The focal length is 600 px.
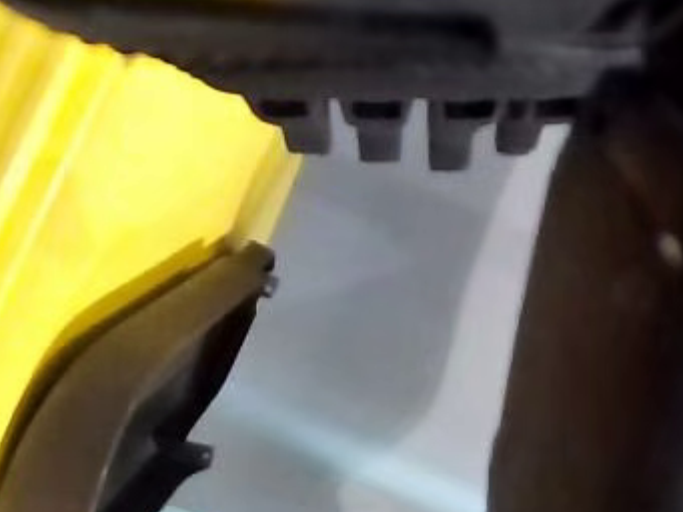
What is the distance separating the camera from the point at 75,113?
0.640 feet

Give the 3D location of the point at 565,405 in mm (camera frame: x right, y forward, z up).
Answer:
(23, 61, -16)

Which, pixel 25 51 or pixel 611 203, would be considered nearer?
pixel 611 203

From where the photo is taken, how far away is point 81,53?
183mm

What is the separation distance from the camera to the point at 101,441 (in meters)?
0.259

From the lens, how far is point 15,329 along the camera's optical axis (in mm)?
216

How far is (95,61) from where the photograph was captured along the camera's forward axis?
19.3 cm

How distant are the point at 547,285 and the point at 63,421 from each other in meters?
0.247

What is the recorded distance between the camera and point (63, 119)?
0.190 meters

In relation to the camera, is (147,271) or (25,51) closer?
(25,51)

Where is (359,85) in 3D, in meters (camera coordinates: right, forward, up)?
(0.002, 0.072, 0.021)

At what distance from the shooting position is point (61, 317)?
0.823 ft

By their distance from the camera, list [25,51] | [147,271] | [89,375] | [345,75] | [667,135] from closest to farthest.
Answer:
1. [667,135]
2. [345,75]
3. [25,51]
4. [89,375]
5. [147,271]

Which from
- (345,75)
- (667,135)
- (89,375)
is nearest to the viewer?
(667,135)

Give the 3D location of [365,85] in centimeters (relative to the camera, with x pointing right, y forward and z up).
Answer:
(0.3, 7.1, 2.1)

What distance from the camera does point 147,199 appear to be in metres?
0.286

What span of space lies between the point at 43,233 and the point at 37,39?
2.52 inches

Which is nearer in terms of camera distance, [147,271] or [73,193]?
[73,193]

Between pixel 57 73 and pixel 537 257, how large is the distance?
0.159 metres

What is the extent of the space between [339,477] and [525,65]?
0.929 meters

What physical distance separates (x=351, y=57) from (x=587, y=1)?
0.080 ft

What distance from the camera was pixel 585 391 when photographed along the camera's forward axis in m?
0.057

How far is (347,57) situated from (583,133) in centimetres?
2.6
